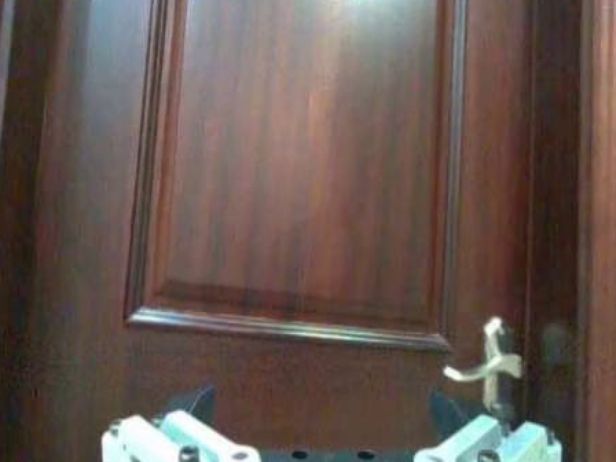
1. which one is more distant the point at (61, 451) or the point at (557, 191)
the point at (557, 191)
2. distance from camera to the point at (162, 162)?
572mm
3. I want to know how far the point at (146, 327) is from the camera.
550mm
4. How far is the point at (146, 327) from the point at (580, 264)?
546mm
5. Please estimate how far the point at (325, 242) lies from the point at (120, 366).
285mm
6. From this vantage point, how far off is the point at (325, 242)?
604mm
